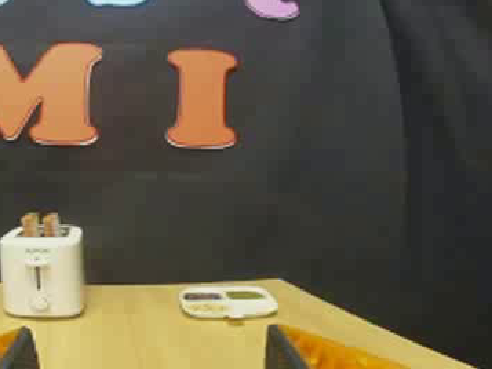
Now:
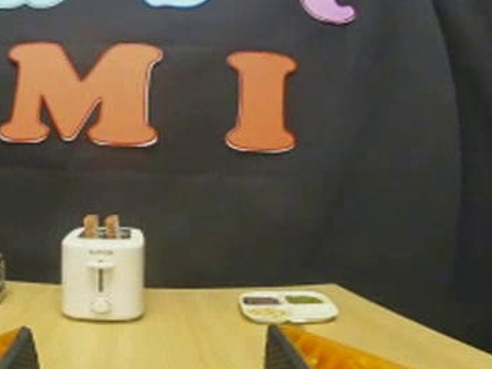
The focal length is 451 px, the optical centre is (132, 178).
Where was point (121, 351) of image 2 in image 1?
[59, 348]
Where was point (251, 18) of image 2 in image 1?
[193, 16]
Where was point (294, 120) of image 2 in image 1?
[234, 116]
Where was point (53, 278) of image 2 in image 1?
out of view
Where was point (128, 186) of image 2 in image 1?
[69, 184]
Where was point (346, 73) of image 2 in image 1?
[288, 69]
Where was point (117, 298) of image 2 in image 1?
[56, 295]
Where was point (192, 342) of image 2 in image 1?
[128, 337]
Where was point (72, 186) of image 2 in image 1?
[14, 185]
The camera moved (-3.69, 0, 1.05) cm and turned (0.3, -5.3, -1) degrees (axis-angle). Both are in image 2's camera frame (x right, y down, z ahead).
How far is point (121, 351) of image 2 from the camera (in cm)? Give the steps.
Match in image 1: (59, 348)
Lens distortion: too large to triangulate
Depth ≈ 52.4 cm
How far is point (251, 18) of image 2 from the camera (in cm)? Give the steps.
Match in image 1: (193, 16)
Lens distortion: too large to triangulate
Depth ≈ 94.8 cm
